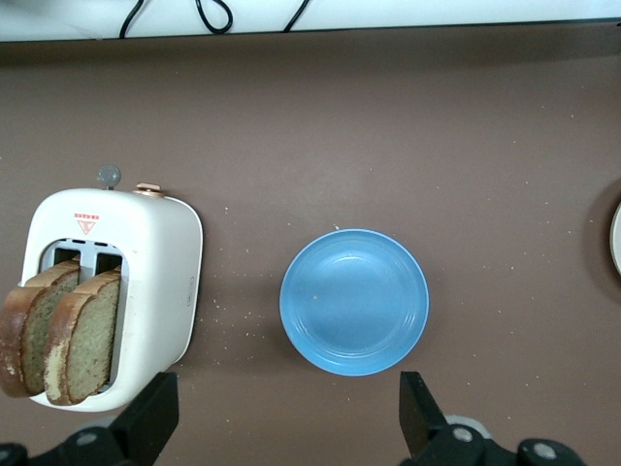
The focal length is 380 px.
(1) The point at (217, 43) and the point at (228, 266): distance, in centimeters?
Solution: Between the point at (217, 43) and the point at (228, 266), the distance is 30.8 cm.
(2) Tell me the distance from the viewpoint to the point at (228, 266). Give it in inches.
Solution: From where the picture was taken, the point at (228, 266) is about 20.6 in away.
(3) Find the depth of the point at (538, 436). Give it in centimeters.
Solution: The estimated depth of the point at (538, 436) from the camera is 53.4 cm.
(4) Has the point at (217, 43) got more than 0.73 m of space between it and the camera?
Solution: No
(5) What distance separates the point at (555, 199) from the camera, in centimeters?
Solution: In this image, the depth of the point at (555, 199) is roughly 52.1 cm.
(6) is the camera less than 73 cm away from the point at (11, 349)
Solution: Yes
